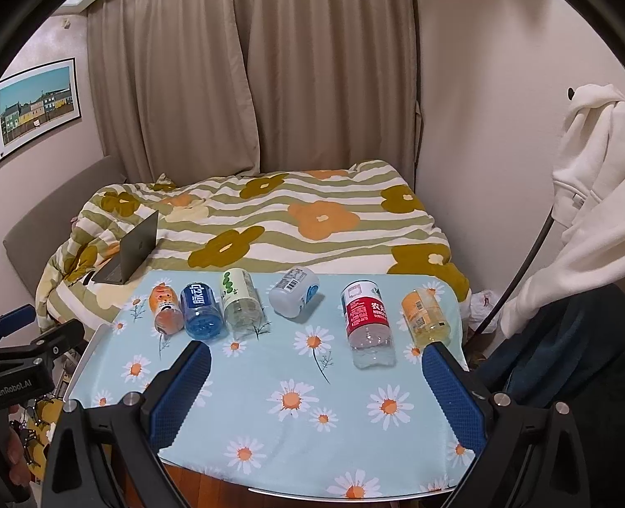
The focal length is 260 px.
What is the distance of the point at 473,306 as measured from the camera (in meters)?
0.738

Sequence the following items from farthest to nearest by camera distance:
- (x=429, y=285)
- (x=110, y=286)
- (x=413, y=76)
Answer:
(x=413, y=76), (x=110, y=286), (x=429, y=285)

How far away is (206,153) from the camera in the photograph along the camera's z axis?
1488 mm

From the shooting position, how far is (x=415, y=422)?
0.869 ft

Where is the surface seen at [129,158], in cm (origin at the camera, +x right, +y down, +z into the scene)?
(-135.2, -73.3, 143.3)

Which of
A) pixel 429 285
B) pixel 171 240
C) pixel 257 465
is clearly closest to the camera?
pixel 257 465

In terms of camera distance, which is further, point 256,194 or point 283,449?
point 256,194

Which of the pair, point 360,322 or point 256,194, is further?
point 256,194

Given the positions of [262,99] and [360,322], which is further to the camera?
[262,99]

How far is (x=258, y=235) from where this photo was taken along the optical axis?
3.016 feet

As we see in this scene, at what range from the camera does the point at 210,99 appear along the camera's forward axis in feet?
4.092

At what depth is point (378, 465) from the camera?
225 mm

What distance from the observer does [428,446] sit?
0.765 ft

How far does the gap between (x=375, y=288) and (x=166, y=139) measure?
1757 millimetres

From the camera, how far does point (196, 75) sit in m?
1.149

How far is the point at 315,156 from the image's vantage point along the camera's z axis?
61.61 inches

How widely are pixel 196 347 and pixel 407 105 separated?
63.24 inches

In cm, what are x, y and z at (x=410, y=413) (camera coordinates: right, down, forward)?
(13.4, 21.4, 27.8)

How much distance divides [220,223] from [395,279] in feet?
2.812

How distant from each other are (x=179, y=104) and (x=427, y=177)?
5.246 feet

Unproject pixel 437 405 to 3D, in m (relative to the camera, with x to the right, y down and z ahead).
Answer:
(0.176, 0.208, 0.280)

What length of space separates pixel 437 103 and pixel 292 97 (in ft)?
2.691

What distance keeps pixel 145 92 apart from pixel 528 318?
6.750 feet
